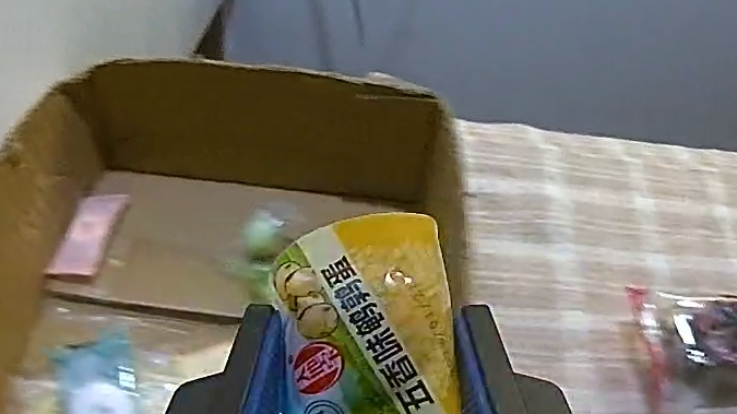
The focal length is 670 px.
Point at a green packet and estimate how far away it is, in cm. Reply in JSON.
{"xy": [359, 291], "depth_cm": 11.5}
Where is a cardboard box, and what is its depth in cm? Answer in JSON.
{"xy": [311, 132], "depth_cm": 28.1}
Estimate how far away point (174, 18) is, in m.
0.532
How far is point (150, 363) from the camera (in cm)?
17.4
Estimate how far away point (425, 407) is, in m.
0.107
